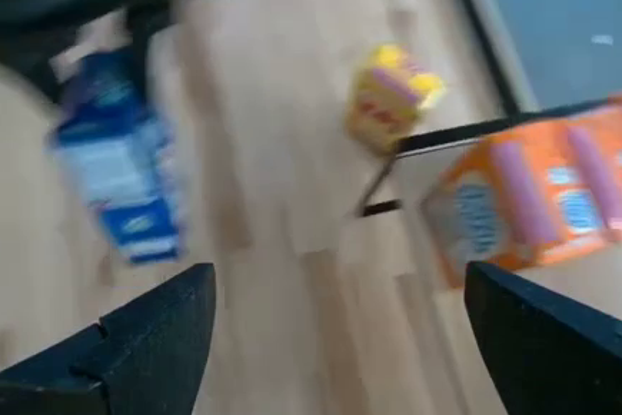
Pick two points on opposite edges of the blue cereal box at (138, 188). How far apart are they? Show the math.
Physical size ≈ 13.1 cm
Edges: (76, 77), (177, 257)
Size in the image = √((177 − 76)² + (257 − 77)²) = 206 px
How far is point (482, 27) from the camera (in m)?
0.59
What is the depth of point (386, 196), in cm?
51.9
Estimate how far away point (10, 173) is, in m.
0.50
